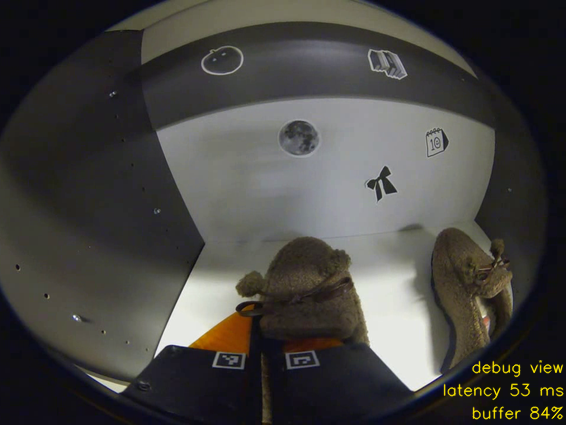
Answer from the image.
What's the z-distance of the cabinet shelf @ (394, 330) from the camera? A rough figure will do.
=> 13 centimetres
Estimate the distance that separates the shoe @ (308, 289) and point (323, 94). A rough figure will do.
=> 18 centimetres
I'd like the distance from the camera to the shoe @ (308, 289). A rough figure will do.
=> 12 centimetres
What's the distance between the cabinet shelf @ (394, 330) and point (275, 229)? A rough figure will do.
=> 20 centimetres
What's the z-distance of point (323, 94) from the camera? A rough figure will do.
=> 14 centimetres
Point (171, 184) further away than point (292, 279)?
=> yep
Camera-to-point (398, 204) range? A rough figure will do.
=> 21 centimetres
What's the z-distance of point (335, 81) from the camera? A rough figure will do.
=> 13 centimetres
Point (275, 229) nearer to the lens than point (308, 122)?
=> nope
